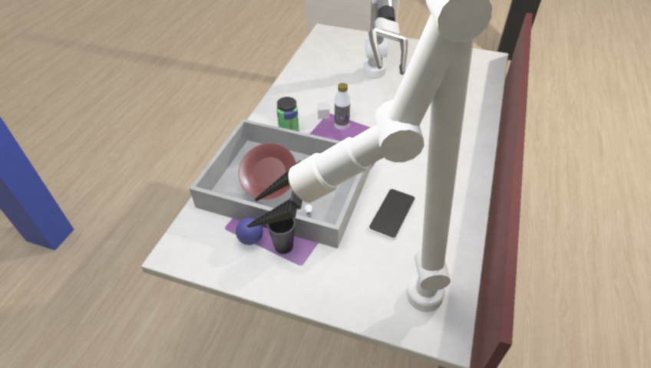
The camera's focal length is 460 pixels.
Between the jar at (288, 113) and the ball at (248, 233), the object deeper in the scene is the jar.
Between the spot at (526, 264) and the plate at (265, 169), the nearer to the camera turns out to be the plate at (265, 169).
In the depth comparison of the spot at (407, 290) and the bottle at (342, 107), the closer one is the spot at (407, 290).
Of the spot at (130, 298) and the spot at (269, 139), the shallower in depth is the spot at (269, 139).
